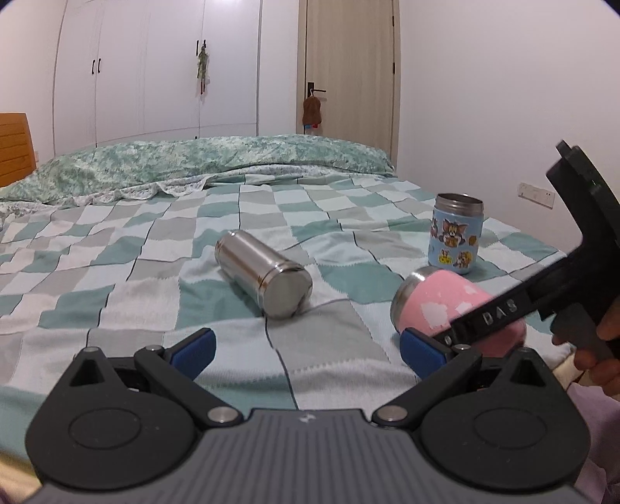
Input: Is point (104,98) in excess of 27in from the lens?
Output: Yes
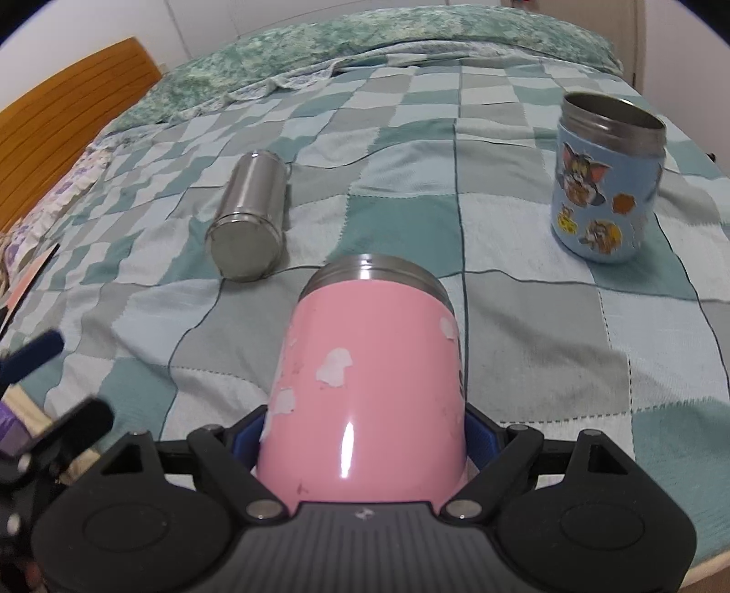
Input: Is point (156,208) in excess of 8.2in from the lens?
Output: Yes
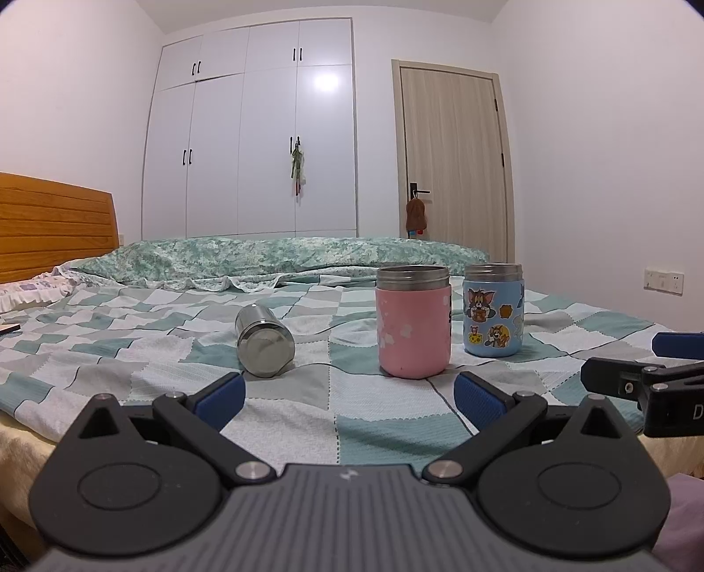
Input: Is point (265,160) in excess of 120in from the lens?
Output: No
